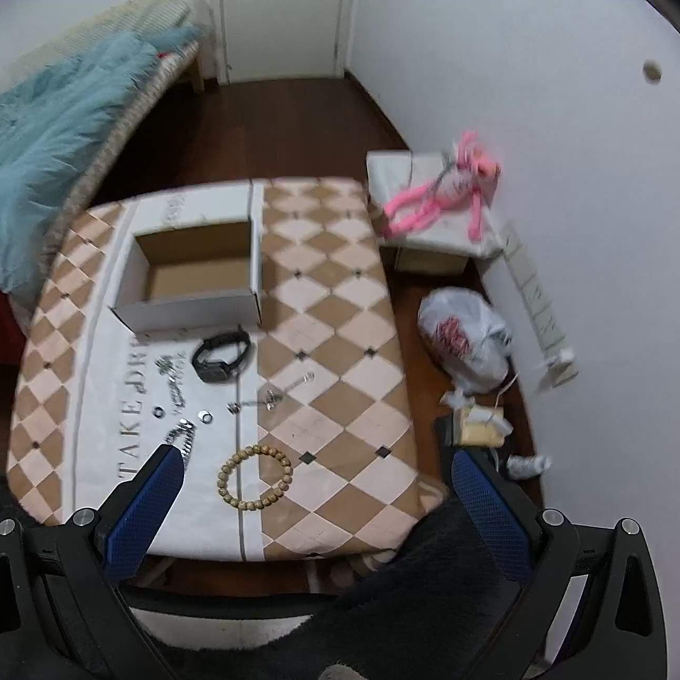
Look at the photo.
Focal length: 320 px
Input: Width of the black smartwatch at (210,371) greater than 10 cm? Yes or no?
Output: no
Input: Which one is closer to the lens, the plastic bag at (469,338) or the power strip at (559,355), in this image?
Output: That would be the power strip.
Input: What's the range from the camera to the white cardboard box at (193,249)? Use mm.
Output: I'd estimate 408 mm.
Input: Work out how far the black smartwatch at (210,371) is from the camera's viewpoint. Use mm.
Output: About 343 mm.
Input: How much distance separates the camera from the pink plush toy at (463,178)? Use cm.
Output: The depth is 73.3 cm.
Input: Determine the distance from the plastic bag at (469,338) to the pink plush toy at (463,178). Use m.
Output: Close to 0.459 m.
